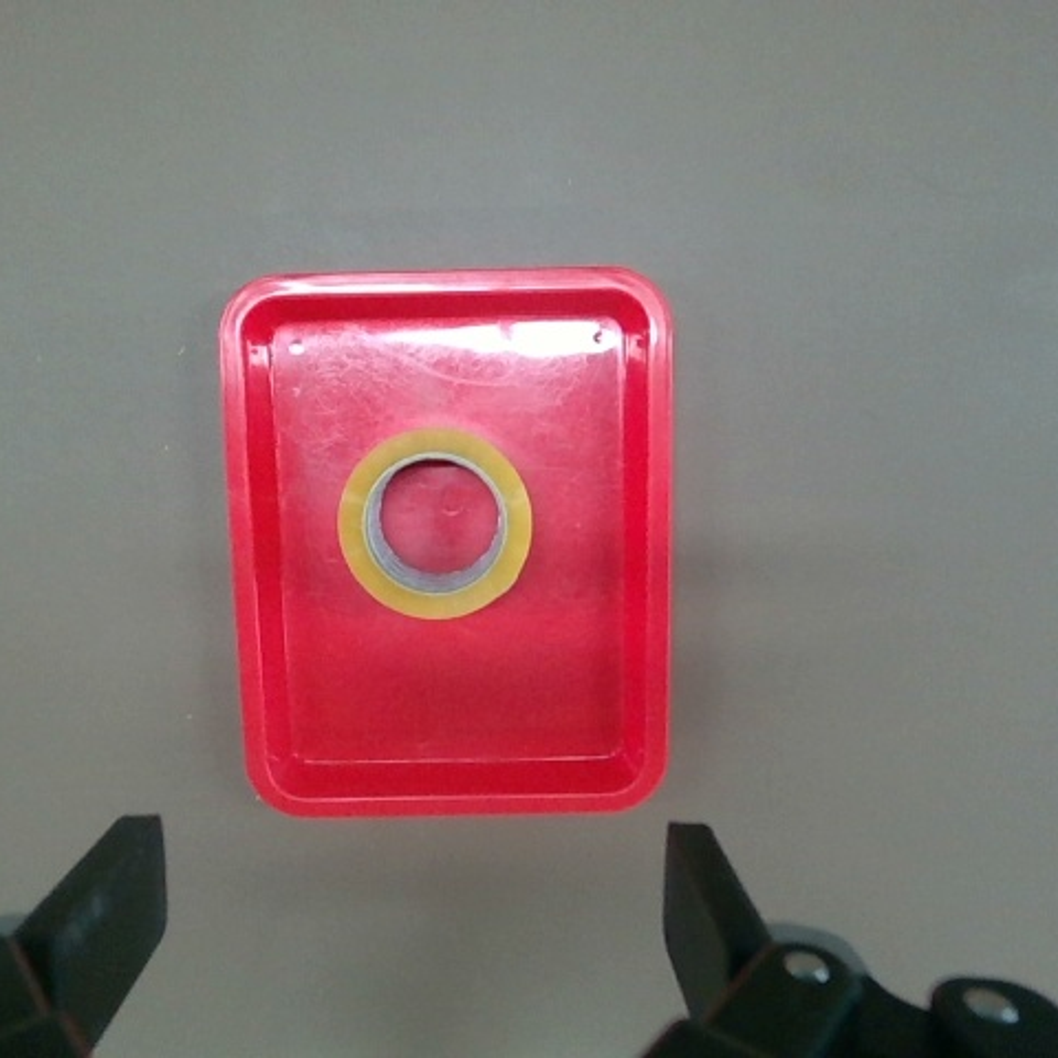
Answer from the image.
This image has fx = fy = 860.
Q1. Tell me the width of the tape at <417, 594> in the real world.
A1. 112mm.

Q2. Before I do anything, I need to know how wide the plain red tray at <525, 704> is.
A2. 262mm.

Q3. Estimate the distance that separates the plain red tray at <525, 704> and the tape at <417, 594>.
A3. 118mm.

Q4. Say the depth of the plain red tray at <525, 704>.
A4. 556mm.

